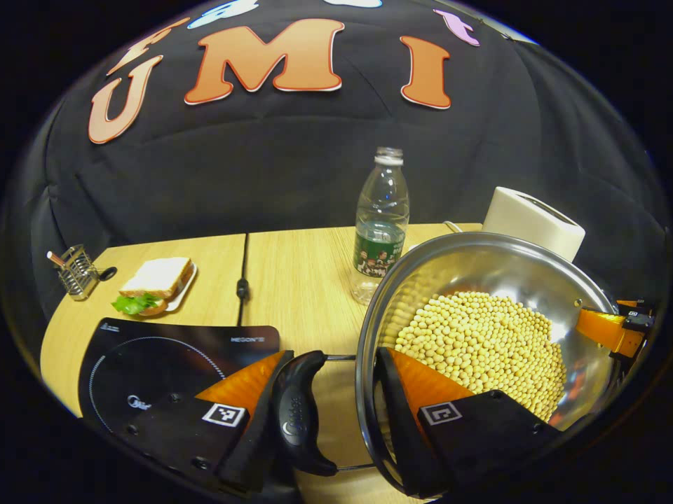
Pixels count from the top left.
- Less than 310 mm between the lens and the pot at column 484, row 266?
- yes
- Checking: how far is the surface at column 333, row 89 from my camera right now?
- about 341 mm
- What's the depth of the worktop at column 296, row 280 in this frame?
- about 337 mm
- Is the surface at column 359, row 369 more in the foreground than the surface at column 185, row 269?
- yes
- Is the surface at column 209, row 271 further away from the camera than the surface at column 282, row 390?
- yes
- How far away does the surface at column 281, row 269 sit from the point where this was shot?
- about 358 mm
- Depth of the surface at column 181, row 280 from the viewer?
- about 288 mm
